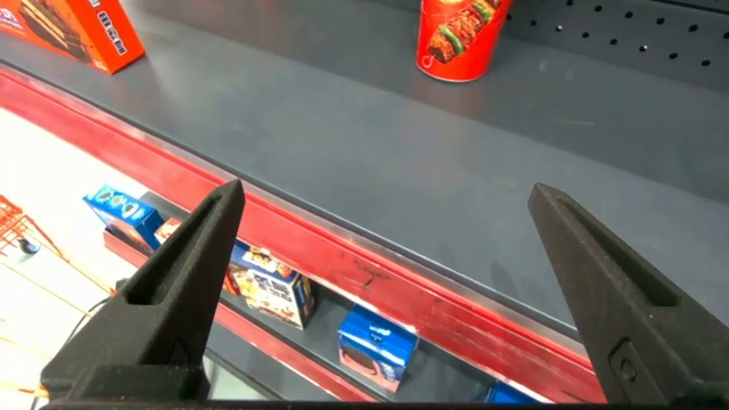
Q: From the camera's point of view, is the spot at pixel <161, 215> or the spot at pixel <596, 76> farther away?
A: the spot at pixel <161, 215>
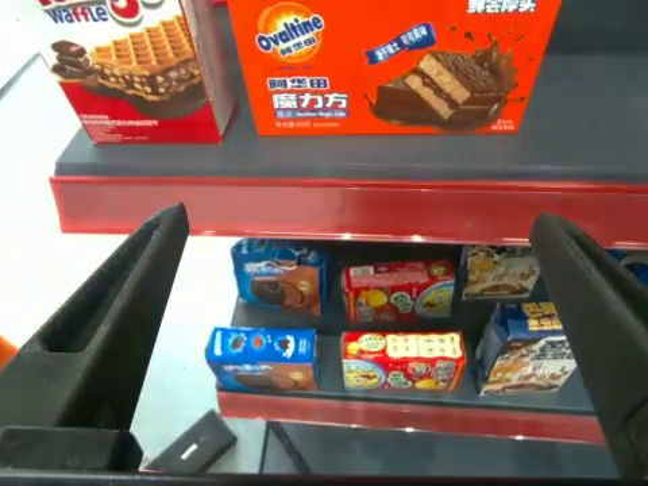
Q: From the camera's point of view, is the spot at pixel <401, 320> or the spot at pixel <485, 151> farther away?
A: the spot at pixel <401, 320>
